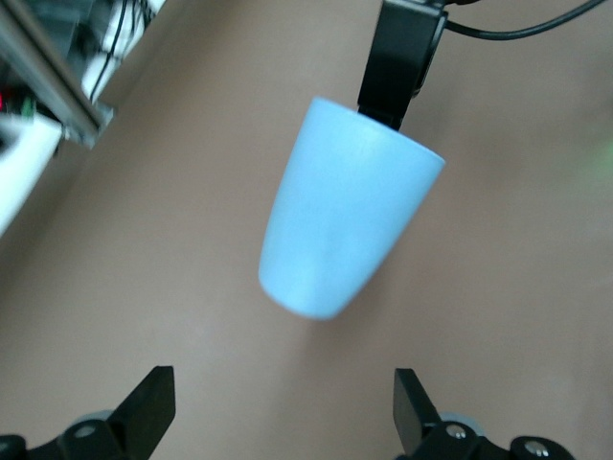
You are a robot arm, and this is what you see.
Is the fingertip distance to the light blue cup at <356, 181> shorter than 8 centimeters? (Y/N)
N
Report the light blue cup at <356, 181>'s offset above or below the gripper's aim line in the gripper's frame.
8.8 centimeters up
